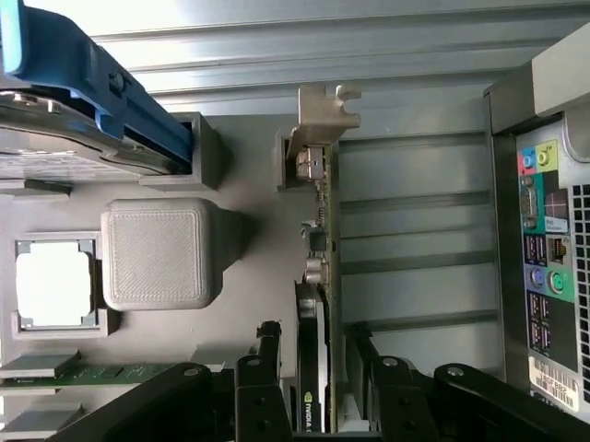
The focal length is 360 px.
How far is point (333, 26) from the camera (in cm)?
23.6
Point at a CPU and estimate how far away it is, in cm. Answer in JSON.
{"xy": [53, 284], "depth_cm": 21.4}
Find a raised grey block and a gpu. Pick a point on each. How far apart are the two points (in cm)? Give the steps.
Raised grey block: at (162, 252), depth ≈ 9.1 cm
Gpu: at (322, 230), depth ≈ 16.1 cm
Offset in the image plane ≈ 4.6 cm
Depth offset = 16.1 - 9.1 = 7.0 cm
Total distance = sqrt(offset in the image plane^2 + depth offset^2) = sqrt(4.6^2 + 7.0^2) = 8.4 cm
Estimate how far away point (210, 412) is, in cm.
9.9
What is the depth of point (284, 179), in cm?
19.4
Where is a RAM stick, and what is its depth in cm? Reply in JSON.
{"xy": [88, 375], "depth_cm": 21.4}
